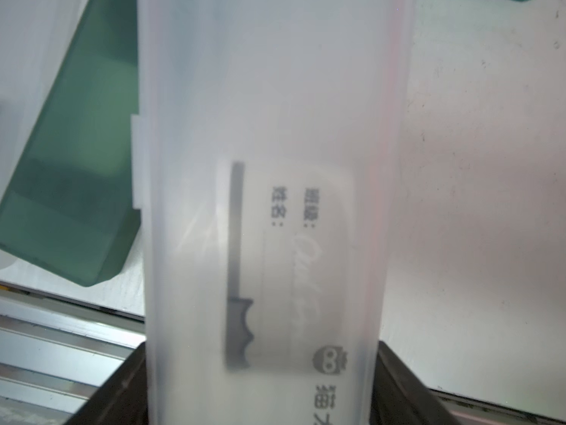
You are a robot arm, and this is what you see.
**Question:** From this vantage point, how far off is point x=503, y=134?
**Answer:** 20.4 cm

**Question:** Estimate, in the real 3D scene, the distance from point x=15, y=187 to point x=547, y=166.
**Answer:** 37.0 cm

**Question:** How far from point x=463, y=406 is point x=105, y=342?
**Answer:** 26.9 cm

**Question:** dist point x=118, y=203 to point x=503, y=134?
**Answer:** 27.8 cm

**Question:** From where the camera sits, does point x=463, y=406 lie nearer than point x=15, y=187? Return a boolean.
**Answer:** False

